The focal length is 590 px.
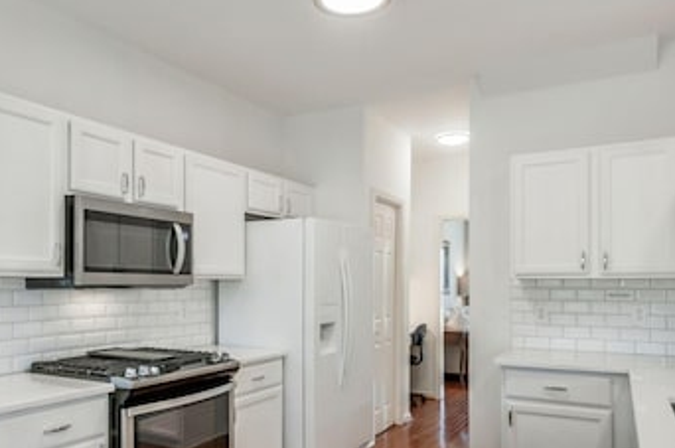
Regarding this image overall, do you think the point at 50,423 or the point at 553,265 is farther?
the point at 553,265

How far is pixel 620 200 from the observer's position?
329 cm

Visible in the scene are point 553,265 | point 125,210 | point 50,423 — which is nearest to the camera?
point 50,423

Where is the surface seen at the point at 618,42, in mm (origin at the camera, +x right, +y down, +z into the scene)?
(1607, -1026, 3680)

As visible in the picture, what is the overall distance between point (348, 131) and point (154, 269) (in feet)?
7.53

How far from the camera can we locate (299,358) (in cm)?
368

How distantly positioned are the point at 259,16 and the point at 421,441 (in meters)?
3.42

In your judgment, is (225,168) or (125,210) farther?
(225,168)

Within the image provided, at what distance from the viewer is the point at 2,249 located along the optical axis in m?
2.34

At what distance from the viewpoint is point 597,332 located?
3.61 meters

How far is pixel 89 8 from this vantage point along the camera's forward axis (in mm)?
3089

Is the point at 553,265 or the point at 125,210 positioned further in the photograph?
the point at 553,265

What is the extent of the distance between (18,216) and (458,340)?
6186 millimetres

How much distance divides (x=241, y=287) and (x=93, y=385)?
1.67 metres

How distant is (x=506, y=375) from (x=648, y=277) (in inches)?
36.1

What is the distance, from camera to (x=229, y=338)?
3.96 m

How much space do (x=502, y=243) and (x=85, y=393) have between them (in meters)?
2.72

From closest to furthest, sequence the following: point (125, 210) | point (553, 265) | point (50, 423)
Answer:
point (50, 423) < point (125, 210) < point (553, 265)

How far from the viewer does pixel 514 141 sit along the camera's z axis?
3.99 metres

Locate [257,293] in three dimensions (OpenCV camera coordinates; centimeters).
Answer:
(-54, 47, 389)

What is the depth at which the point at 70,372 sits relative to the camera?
252 centimetres

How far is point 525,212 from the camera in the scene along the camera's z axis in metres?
3.50

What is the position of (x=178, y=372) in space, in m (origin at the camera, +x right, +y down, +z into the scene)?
(-0.73, 0.68, 2.64)
